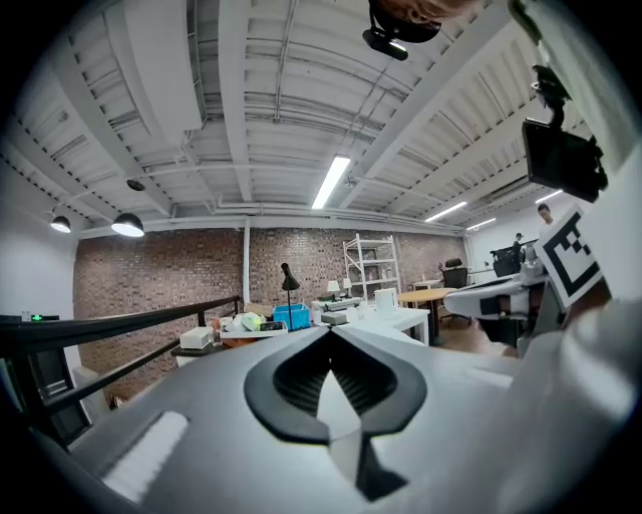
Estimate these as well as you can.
Question: Estimate depth: point (313, 211). (in m) Number only.
Answer: 3.09

Question: What is the depth value of point (246, 217) in m? Number only.
Answer: 2.88

Question: Checking: how far is point (393, 146) from point (354, 201) in m? Number only.
Answer: 1.92

Question: Who is nearer to the camera, point (354, 201) or point (458, 278)?
Answer: point (458, 278)

Question: Estimate the camera's range to point (260, 242). (in m) Number only.
Answer: 3.01

Question: I'm trying to figure out if point (216, 314) or point (393, 146) is closer to the camera. Which?
Answer: point (393, 146)

